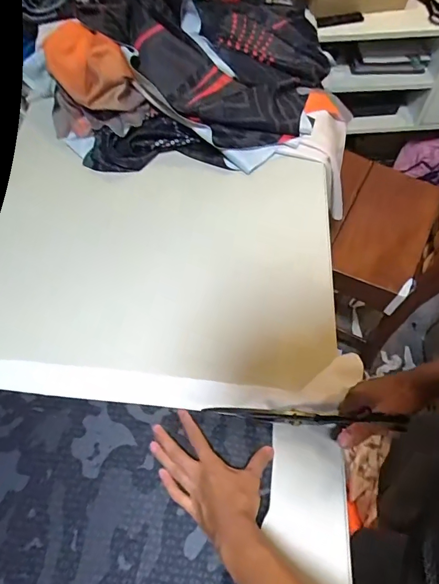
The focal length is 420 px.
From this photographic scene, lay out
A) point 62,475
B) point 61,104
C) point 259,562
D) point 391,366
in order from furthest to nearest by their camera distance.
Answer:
point 391,366, point 61,104, point 62,475, point 259,562

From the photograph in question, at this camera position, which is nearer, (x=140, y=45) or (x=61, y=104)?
(x=140, y=45)

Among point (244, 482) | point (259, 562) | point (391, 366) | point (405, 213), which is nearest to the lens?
point (259, 562)

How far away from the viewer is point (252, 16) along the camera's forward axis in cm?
78.6

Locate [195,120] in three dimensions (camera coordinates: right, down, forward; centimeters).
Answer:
(-4.3, -30.1, 73.5)

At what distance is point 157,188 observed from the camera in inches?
31.37

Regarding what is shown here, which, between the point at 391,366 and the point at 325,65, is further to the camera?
the point at 391,366

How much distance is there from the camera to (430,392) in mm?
451

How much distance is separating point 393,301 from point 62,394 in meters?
0.764

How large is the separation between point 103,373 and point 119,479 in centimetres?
13.9

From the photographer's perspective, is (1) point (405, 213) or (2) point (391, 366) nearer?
(1) point (405, 213)

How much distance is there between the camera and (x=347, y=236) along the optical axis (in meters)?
1.082

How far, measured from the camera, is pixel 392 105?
1.400 metres

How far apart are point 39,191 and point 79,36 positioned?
28.1cm

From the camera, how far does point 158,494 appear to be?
0.505 m

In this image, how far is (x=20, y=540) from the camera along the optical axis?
0.485m

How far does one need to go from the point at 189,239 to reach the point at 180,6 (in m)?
0.426

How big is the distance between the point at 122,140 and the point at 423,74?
3.456ft

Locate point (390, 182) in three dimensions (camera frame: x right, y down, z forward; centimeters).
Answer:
(46.4, -29.9, 113.6)

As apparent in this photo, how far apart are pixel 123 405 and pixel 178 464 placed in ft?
0.360

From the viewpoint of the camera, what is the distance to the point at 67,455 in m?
0.529

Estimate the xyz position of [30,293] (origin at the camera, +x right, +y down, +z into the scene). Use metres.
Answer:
(-0.359, 0.003, 0.795)

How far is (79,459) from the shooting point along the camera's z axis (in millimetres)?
527
